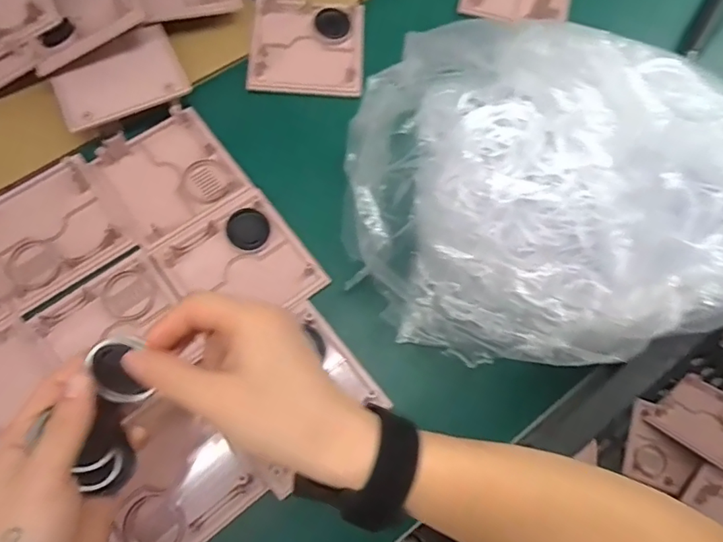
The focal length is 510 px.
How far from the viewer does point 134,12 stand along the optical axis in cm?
43.2

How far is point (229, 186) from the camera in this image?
0.443 metres

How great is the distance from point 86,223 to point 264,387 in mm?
280

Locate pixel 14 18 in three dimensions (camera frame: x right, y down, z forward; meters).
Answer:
(-0.316, -0.231, 0.439)

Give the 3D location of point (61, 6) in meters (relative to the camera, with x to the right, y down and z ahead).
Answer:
(-0.290, -0.256, 0.469)

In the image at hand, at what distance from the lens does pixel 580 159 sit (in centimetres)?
33.8

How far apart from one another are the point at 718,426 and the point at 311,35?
28.24 inches

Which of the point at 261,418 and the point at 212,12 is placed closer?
the point at 261,418

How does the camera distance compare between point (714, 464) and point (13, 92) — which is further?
point (714, 464)

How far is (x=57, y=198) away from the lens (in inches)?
16.54

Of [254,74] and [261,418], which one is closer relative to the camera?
[261,418]

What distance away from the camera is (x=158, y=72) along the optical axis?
0.448 metres

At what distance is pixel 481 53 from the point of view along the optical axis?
13.37 inches

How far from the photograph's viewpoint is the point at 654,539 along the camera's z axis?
0.247 metres

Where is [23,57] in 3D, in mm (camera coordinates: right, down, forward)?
(-310, -196, 441)

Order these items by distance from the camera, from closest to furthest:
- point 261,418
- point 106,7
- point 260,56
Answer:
point 261,418 < point 106,7 < point 260,56

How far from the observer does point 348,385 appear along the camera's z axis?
0.377 m

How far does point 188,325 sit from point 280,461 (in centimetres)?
8.6

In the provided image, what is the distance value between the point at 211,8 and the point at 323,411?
1.392 feet

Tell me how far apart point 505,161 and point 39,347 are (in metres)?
0.368

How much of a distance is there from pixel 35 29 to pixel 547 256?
47.4cm

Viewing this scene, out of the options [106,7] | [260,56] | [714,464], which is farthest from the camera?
[714,464]

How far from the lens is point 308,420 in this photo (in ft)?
0.773
